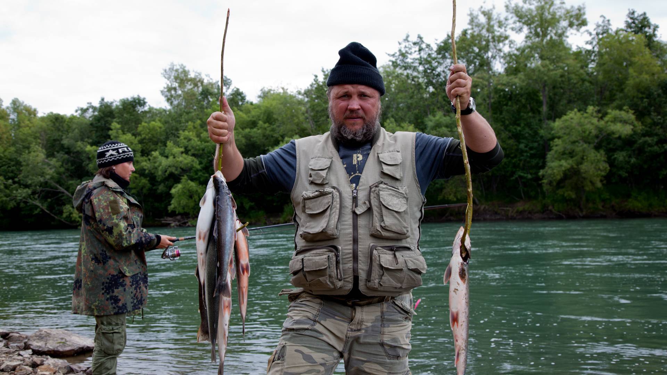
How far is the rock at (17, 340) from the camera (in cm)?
780.5
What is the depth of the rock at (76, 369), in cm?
662.5
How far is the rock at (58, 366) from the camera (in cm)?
661.3
